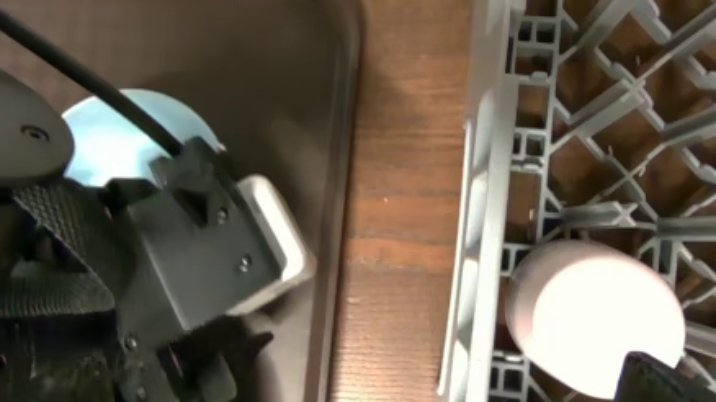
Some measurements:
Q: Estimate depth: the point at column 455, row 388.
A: 0.255 m
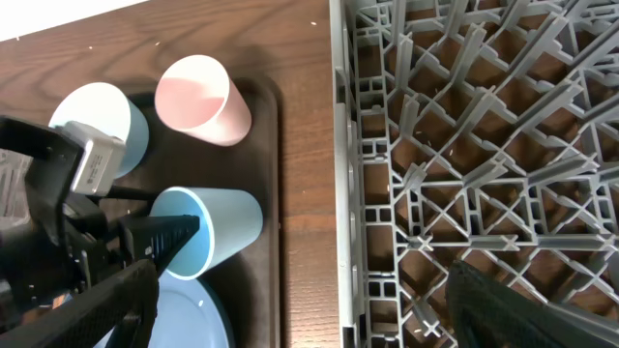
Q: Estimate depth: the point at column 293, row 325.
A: 0.307 m
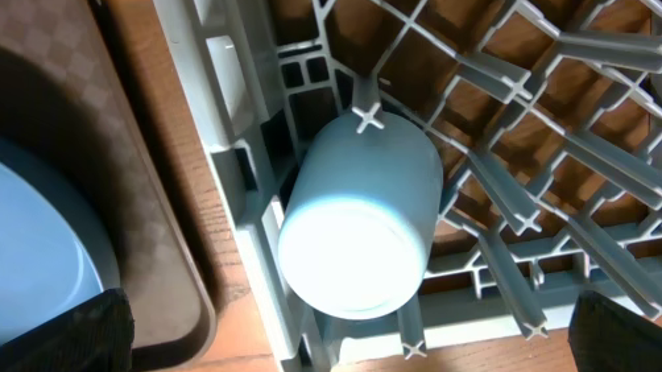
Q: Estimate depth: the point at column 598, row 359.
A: 0.081 m
